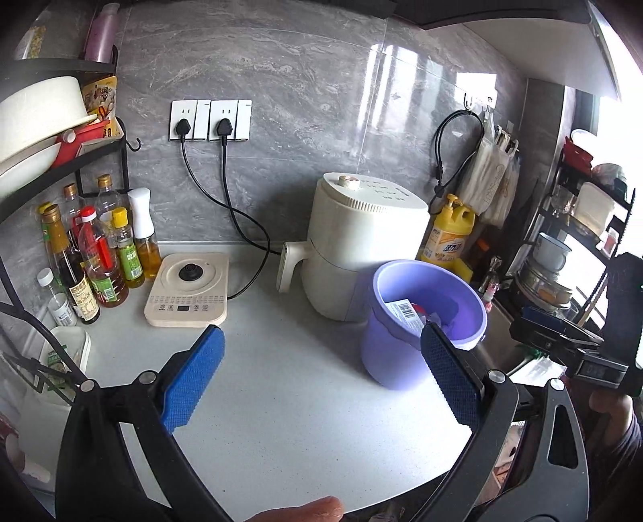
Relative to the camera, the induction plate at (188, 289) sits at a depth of 45.7 centimetres.
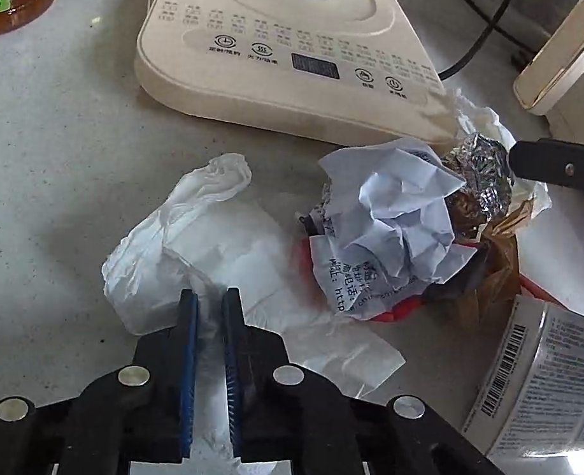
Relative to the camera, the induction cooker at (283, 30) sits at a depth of 18.6 centimetres.
